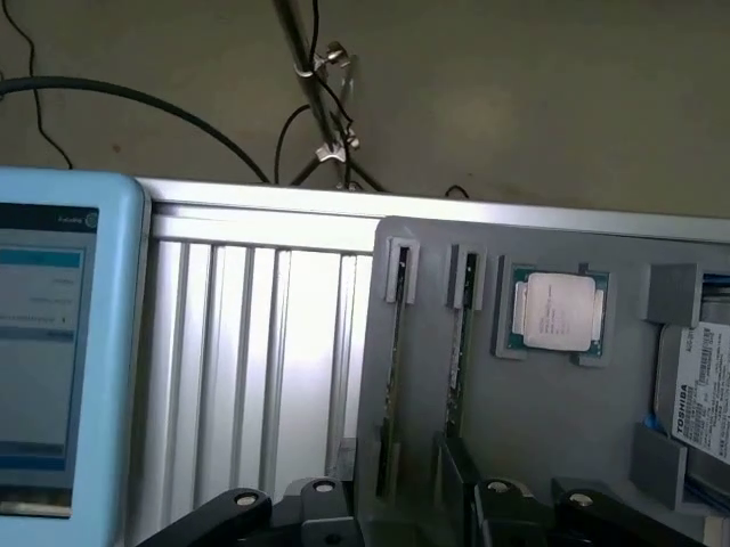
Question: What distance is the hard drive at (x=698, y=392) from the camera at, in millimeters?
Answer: ~218 mm

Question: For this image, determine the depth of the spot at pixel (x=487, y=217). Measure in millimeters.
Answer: ~266 mm

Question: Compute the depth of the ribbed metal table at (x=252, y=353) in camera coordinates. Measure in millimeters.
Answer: ~272 mm

